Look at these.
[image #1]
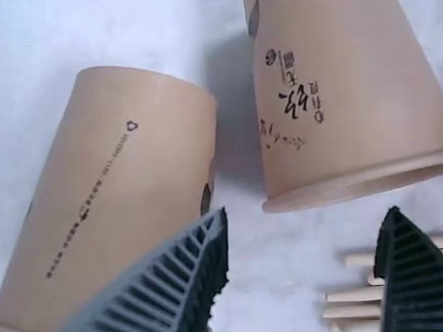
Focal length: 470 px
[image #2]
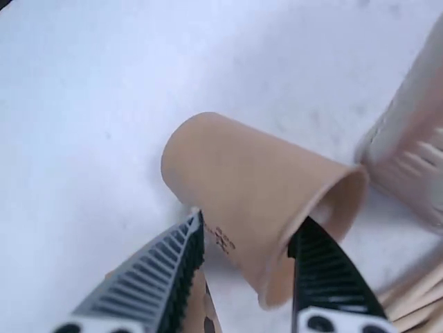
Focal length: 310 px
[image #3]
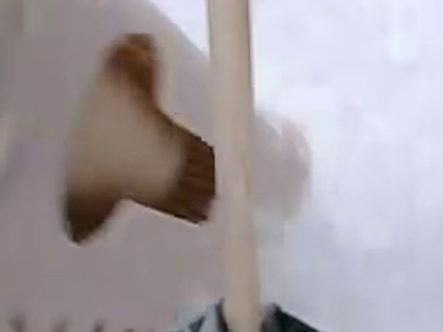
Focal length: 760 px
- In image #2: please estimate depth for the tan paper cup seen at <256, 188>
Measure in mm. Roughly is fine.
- 122 mm
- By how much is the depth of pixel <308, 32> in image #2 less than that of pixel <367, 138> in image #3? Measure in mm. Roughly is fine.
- 68 mm
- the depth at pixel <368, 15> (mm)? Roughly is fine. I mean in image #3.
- 264 mm
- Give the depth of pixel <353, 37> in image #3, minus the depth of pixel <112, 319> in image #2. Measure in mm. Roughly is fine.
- 185 mm
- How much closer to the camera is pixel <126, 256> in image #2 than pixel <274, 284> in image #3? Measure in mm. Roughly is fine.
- 52 mm
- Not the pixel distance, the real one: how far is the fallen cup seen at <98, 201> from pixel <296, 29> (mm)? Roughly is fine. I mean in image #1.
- 79 mm
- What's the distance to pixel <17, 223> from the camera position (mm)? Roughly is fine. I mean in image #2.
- 242 mm
